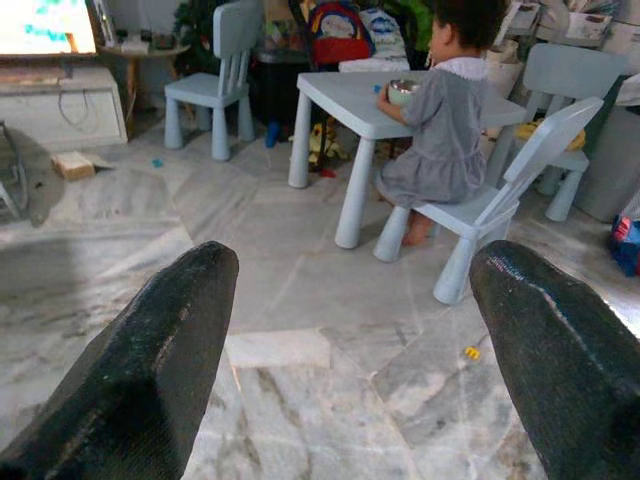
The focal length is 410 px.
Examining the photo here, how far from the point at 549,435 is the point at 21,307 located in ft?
4.33

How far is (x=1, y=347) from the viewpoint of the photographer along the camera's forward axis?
982 millimetres

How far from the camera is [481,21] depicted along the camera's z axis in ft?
3.29

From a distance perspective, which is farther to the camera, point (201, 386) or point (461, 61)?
point (461, 61)

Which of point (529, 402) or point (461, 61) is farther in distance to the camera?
point (461, 61)

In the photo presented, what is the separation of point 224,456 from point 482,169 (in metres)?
1.03

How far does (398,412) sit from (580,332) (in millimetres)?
1007

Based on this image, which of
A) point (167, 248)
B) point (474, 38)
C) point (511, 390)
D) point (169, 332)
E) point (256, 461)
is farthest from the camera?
point (167, 248)

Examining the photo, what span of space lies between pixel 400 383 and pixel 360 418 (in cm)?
14.7

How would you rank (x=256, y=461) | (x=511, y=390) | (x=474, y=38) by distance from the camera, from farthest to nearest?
(x=474, y=38) → (x=256, y=461) → (x=511, y=390)

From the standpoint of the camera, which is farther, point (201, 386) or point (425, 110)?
point (425, 110)

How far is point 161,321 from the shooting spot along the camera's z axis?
65mm

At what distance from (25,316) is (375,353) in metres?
0.93

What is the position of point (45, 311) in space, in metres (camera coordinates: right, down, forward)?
(-0.734, 0.208, 1.075)

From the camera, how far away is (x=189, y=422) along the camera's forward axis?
2.81 inches

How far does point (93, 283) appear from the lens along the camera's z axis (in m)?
1.17

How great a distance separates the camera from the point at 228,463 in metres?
0.85

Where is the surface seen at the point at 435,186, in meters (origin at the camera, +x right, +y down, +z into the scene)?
(0.332, -0.136, 1.182)

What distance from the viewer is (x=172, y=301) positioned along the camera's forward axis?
69 mm

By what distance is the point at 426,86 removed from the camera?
1.08 meters

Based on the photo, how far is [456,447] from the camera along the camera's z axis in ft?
3.03

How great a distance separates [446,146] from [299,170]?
665mm

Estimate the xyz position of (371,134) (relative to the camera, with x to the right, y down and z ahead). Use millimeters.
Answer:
(147, -290, 1192)
